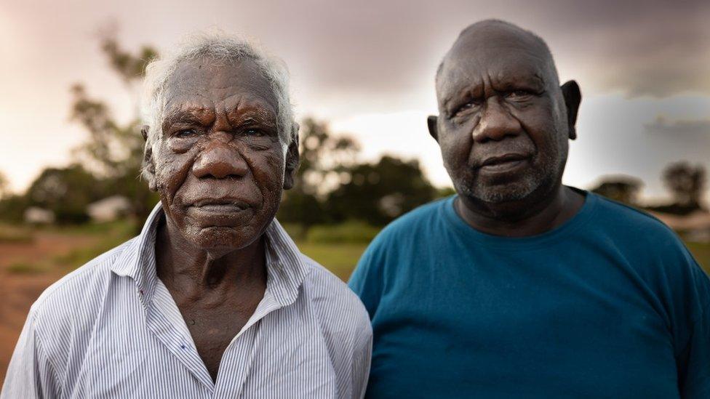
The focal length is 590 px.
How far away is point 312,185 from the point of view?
22969 mm

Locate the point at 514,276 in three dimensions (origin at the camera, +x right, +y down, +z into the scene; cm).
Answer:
(75, 36, 274)

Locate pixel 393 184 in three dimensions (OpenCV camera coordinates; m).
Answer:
(1.53, -0.57, 22.98)

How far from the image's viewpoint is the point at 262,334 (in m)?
2.23

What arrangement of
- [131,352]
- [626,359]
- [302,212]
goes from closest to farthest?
[131,352] < [626,359] < [302,212]

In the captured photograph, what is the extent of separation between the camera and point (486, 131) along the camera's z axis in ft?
8.67

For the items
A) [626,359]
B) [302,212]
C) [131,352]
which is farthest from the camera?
[302,212]

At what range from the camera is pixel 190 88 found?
7.02ft

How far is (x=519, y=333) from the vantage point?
263 cm

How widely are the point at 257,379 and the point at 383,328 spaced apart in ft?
2.91

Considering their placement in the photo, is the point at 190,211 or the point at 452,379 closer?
the point at 190,211

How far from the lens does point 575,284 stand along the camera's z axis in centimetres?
268

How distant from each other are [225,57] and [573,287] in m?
1.82

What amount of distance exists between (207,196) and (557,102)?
5.64ft

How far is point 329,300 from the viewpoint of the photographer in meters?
2.45

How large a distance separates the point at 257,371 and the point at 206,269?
44 cm

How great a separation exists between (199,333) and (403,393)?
3.40ft

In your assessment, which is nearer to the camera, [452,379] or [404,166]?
[452,379]

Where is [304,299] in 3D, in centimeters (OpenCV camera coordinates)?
(-21, 41, 239)

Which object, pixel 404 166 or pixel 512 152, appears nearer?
pixel 512 152

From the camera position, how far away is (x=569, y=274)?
2707 millimetres

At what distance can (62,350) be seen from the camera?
2074mm

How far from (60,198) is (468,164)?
2600 cm
